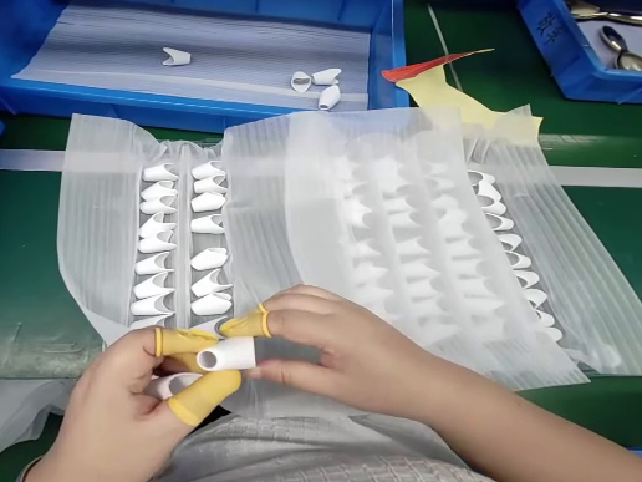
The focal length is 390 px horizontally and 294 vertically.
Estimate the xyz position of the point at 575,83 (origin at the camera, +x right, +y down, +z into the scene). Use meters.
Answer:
(0.377, -0.321, 0.683)

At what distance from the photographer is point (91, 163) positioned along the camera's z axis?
0.375 m

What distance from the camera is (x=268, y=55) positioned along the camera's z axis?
60.6cm

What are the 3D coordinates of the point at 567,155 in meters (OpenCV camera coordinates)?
(0.353, -0.167, 0.657)

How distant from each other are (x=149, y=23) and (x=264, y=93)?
283mm

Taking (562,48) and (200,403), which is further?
(562,48)

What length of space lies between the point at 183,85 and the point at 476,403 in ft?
1.900

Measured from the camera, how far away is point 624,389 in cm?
149.3

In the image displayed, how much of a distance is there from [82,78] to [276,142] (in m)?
0.334

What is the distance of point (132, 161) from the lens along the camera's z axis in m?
0.407

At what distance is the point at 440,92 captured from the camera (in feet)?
1.937

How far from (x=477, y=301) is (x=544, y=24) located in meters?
0.684

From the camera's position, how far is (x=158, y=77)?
52.7 cm

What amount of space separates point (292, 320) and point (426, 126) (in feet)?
1.258

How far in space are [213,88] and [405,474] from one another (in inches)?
23.03

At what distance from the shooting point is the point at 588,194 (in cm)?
60.5

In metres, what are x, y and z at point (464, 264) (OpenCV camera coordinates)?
(0.147, 0.033, 0.454)

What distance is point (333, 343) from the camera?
0.224 m

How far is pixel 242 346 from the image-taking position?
0.745 feet
